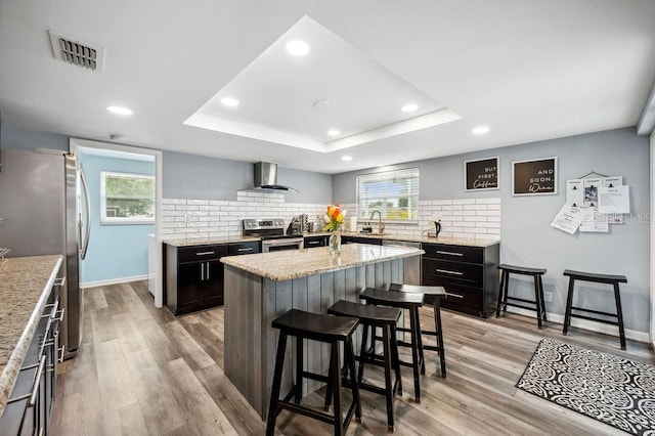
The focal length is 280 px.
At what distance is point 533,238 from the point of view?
11.2 feet

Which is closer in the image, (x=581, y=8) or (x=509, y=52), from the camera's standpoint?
(x=581, y=8)

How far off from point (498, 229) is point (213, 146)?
3899 millimetres

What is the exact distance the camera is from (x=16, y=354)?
705 millimetres

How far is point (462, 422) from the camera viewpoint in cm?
170

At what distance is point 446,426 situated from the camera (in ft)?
5.47

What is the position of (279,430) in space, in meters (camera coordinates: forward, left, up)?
(1.63, 0.28, -1.24)

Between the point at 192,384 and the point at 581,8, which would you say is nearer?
the point at 581,8

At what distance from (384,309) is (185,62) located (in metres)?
1.94

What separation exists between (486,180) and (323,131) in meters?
2.31

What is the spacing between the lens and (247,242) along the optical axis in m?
3.94

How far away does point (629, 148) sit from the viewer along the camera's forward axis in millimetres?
2824

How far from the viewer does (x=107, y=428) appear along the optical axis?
5.37 ft

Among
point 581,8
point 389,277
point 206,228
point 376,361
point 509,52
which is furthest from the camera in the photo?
point 206,228

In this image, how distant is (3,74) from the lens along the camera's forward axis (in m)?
1.73

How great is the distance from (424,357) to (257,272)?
1715 millimetres

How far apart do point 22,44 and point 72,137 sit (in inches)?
85.3

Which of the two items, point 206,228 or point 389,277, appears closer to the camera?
point 389,277

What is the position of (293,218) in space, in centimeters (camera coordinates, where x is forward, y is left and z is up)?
(531, 65, -1)

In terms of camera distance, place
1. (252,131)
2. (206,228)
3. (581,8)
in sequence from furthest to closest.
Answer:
(206,228)
(252,131)
(581,8)

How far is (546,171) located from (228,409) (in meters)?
4.01

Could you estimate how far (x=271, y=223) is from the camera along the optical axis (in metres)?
4.96

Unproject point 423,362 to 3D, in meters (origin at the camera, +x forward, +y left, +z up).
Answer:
(2.21, -0.76, -1.15)
